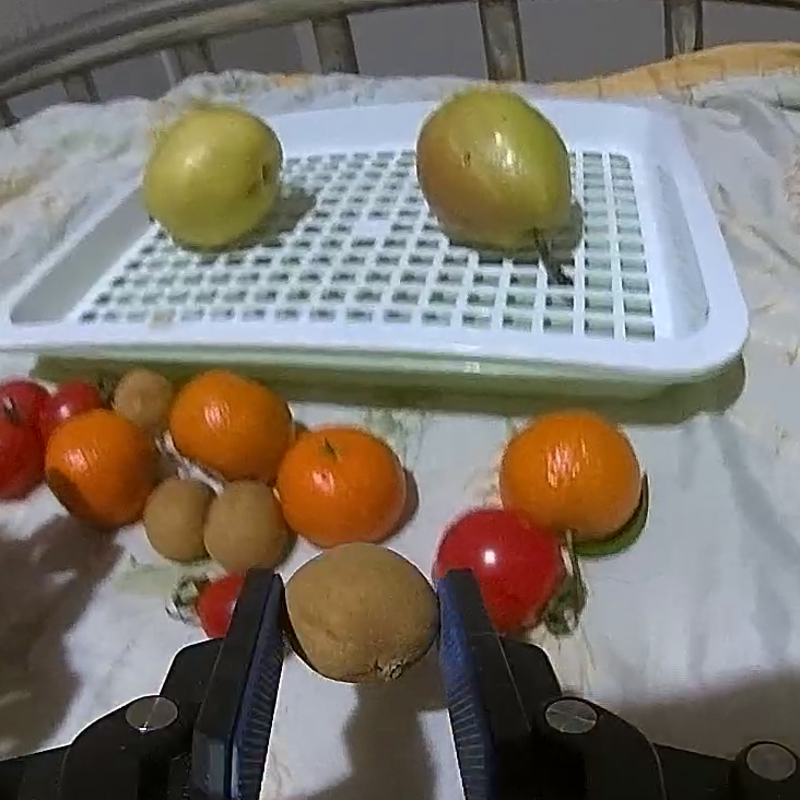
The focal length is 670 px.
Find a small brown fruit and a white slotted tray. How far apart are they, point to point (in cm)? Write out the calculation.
Small brown fruit: at (360, 604), depth ~ 11.1 cm
White slotted tray: at (348, 279), depth ~ 29.9 cm
Offset across the image ~ 9.4 cm
Depth offset = 29.9 - 11.1 = 18.8 cm
Total distance = sqrt(offset across the image**2 + depth offset**2) = sqrt(9.4**2 + 18.8**2) = 21.0 cm
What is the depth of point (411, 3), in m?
0.446
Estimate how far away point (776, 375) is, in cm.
21.2
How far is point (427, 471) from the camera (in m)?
0.214
